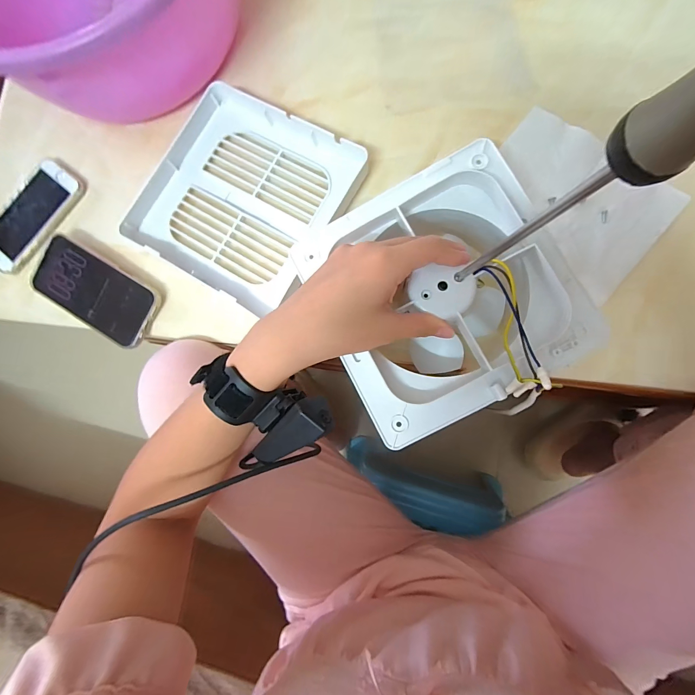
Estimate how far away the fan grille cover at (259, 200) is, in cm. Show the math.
Opposite edges: (299, 118), (201, 282)
Real span across the line of sight: about 20.6 cm
Span in pixels = sqrt((299 - 201)^2 + (282 - 118)^2) = 191 px
Focal length: about 340 px
Distance from the camera = focal length * real span / span in pixels = 340 * 20.6 / 191 = 36.7 cm
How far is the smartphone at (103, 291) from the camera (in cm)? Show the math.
Opposite edges: (41, 258), (147, 326)
Real span across the line of sight: about 14.1 cm
Span in pixels = sqrt((147 - 41)^2 + (326 - 258)^2) = 126 px
Distance from the camera = focal length * real span / span in pixels = 340 * 14.1 / 126 = 38.0 cm
